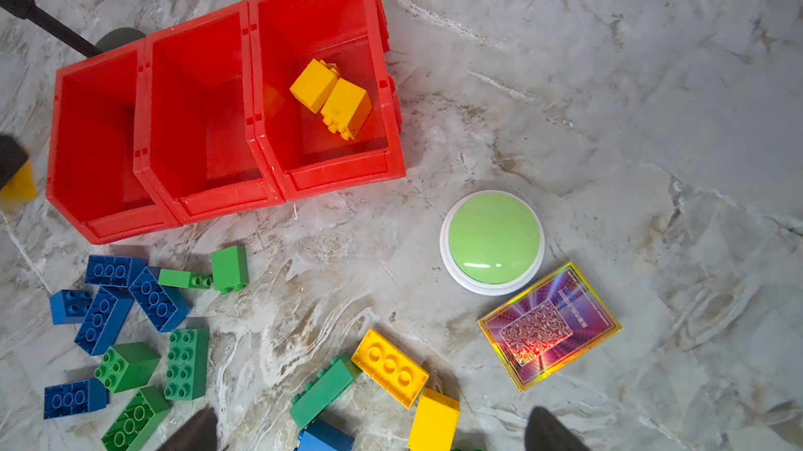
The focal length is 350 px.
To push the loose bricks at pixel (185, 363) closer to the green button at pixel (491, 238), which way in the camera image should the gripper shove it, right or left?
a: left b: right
b
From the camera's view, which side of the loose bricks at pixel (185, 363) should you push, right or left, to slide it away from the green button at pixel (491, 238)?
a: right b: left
a
